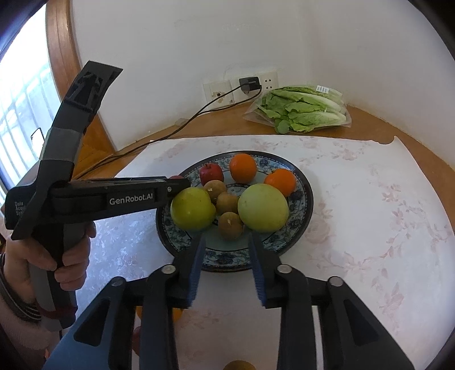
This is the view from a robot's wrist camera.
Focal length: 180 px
1. gripper aperture needed for the brown kiwi near x=229, y=224, in metres?
0.022
2. The apple near x=210, y=171 or the brown kiwi near x=229, y=224: which one is farther away from the camera?
apple
3. How far does the plate lie from the point of view of this shot, in metres?
0.150
